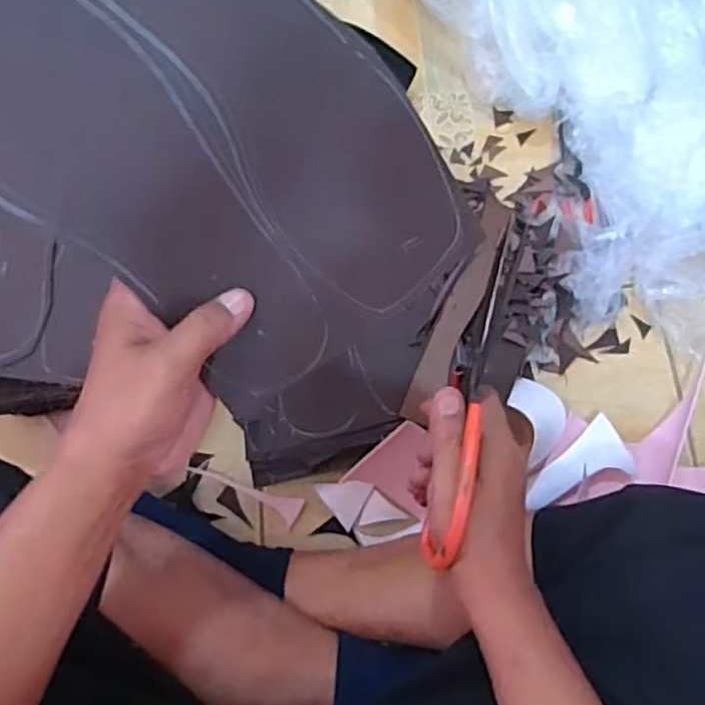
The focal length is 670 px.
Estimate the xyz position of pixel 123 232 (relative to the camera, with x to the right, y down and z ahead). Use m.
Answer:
(-0.113, -0.061, 0.338)

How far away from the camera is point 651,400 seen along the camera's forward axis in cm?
62.1

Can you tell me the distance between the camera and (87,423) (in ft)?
1.115

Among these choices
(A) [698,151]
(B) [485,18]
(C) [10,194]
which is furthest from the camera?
(B) [485,18]

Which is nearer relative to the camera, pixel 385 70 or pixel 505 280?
pixel 385 70

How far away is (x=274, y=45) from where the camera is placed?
0.329 meters

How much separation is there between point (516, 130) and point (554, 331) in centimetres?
23.3

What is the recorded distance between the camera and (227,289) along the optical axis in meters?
0.363

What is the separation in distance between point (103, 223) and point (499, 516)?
27.2 cm

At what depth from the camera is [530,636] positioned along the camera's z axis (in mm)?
381

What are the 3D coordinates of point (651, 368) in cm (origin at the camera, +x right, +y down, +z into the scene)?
(28.8, 1.4, 62.9)

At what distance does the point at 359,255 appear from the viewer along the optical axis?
1.234 ft

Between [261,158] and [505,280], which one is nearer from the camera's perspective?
[261,158]

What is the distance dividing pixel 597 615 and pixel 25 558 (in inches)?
12.95

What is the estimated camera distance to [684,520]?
45.0cm

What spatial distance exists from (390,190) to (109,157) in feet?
0.476

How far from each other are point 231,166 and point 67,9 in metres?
0.102

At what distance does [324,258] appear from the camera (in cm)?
37.5

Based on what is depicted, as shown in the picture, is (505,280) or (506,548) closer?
(506,548)

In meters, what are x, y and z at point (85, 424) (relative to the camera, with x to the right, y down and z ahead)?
(-0.130, 0.034, 0.341)

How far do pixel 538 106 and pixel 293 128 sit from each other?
1.350ft

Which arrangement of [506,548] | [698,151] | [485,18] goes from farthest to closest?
[485,18] > [698,151] > [506,548]

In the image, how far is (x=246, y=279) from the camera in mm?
368
